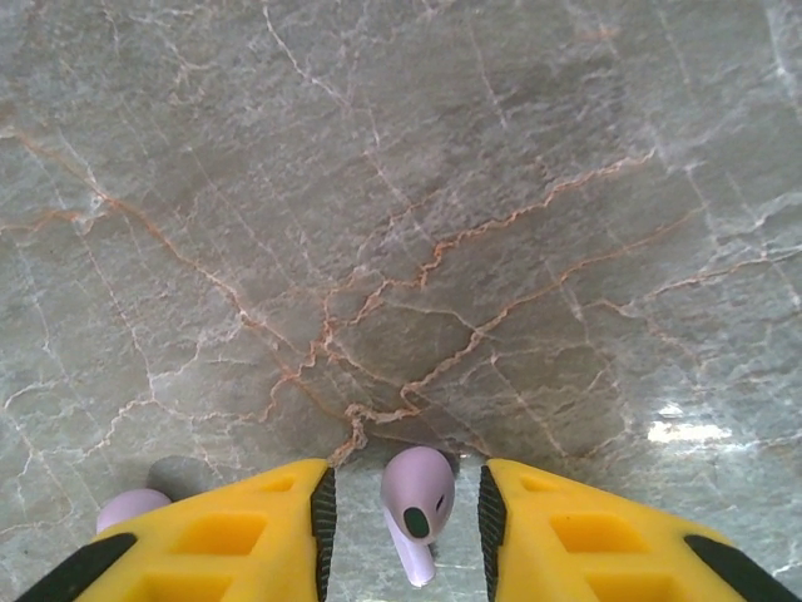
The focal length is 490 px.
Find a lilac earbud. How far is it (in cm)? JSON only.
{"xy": [134, 502], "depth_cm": 10.6}
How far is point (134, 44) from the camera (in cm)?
8.5
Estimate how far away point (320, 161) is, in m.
0.083
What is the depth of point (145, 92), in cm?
8.7
